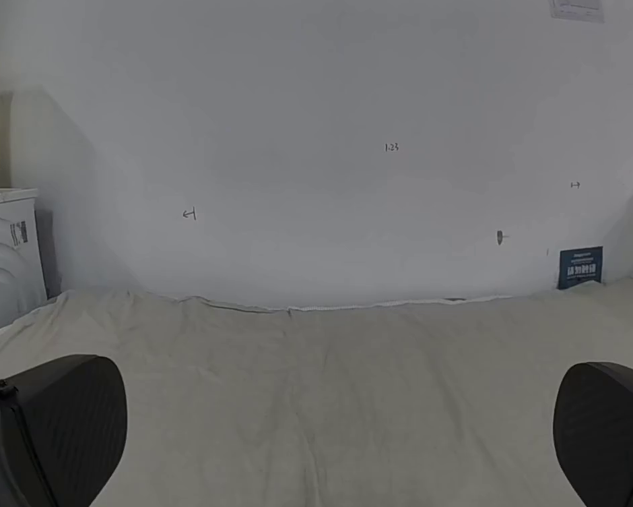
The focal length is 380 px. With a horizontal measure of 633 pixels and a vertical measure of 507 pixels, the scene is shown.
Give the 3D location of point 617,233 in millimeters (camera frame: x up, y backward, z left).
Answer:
(16, -1061, -1035)

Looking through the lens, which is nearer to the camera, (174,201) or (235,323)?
(235,323)

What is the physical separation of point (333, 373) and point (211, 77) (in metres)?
0.930

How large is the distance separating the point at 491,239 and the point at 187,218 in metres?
0.973

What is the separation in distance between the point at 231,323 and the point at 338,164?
54.6cm

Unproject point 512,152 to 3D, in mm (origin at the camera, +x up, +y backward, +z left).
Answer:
(291, -1046, -602)

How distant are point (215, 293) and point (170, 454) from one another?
767 millimetres

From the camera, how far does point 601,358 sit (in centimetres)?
65.0

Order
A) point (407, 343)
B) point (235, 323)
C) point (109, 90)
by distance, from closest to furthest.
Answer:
point (407, 343) → point (235, 323) → point (109, 90)

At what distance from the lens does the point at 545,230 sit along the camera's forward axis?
109.2 cm

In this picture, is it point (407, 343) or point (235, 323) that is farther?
point (235, 323)

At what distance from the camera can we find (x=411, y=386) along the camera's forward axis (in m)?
0.697

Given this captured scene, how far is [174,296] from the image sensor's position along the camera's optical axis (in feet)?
4.197

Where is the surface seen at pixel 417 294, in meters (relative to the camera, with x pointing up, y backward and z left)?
(-0.134, -1.182, -0.314)

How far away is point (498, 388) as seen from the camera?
646 millimetres

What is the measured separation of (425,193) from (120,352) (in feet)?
3.041

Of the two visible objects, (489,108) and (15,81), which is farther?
(15,81)

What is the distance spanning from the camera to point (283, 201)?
116.0 cm

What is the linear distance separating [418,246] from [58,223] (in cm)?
132.8

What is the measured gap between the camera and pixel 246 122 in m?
1.116

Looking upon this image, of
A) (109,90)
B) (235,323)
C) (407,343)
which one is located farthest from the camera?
(109,90)

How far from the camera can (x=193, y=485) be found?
18.35 inches

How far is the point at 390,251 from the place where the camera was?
1159 mm
